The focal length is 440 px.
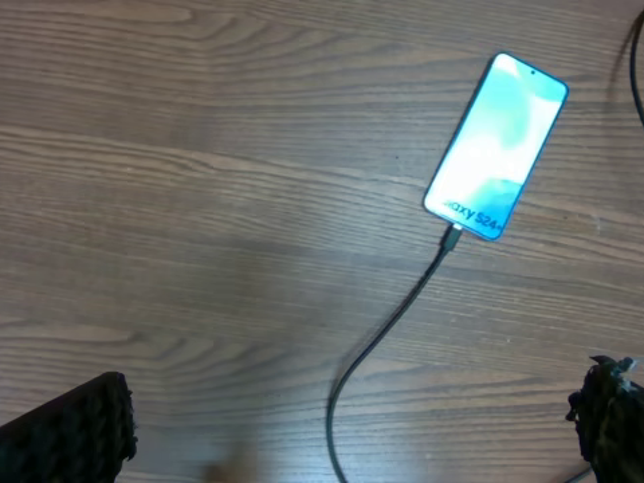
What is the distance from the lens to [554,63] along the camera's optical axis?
388 millimetres

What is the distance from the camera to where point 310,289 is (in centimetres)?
38.5

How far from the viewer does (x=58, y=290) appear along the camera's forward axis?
0.383 metres

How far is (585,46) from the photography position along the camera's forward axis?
0.388m

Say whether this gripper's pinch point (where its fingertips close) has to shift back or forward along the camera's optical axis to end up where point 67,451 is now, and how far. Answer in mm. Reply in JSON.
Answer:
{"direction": "back", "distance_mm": 21}

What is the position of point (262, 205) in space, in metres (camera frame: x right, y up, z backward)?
(-0.052, 0.031, -0.385)

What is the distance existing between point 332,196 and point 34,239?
25.8cm

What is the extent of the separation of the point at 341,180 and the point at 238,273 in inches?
4.78

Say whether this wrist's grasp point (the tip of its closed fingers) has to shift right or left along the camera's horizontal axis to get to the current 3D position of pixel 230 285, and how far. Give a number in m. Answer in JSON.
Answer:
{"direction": "left", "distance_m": 0.083}

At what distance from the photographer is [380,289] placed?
386 millimetres

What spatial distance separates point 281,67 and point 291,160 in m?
0.082

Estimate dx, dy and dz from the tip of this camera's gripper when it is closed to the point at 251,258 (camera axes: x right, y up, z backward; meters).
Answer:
(-0.065, 0.019, -0.289)

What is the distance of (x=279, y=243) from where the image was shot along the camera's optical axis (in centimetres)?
38.5

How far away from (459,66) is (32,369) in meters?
0.458

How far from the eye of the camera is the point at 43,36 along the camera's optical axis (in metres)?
0.383

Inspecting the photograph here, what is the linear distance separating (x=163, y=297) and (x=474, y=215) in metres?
0.281

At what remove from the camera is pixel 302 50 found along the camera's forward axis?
15.19 inches

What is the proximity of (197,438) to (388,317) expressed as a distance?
0.647 feet

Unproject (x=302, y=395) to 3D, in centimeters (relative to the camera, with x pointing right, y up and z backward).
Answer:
(-1.7, -13.5, -38.5)

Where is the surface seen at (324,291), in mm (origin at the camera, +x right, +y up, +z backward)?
(2, -44, -385)

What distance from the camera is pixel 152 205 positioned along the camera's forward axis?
1.259 ft

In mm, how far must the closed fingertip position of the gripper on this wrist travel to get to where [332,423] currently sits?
308
